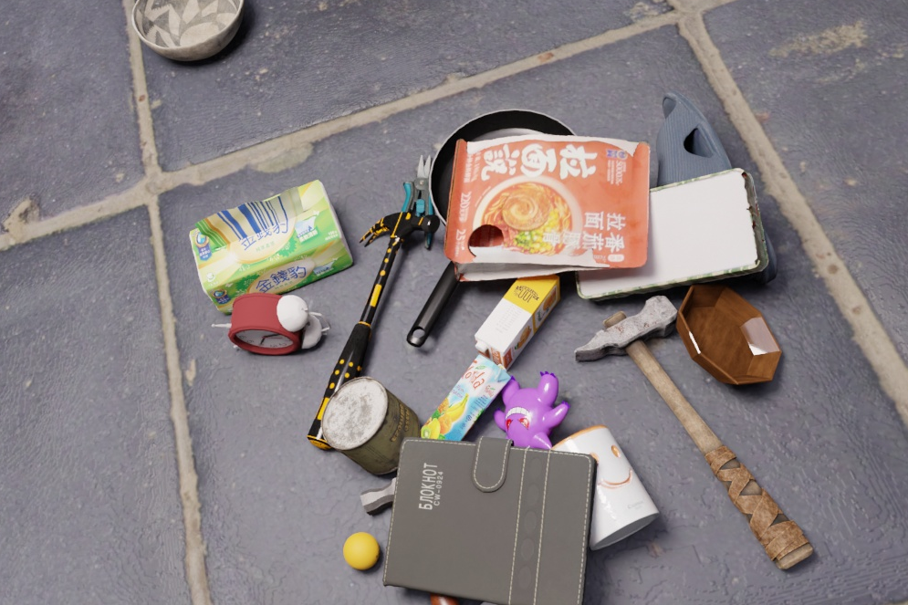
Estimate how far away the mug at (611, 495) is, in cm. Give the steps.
Endpoints: (584, 428), (627, 537)
Real span: about 12.3 cm
Span in pixels = sqrt((627 - 584)^2 + (537 - 428)^2) = 117 px
Focal length: about 840 px
Depth = focal length * real span / span in pixels = 840 * 12.3 / 117 = 88.3 cm
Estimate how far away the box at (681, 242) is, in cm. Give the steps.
Endpoints: (577, 272), (765, 239)
Real span: about 21.8 cm
Span in pixels = sqrt((765 - 577)^2 + (272 - 239)^2) = 191 px
Depth = focal length * real span / span in pixels = 840 * 21.8 / 191 = 95.9 cm
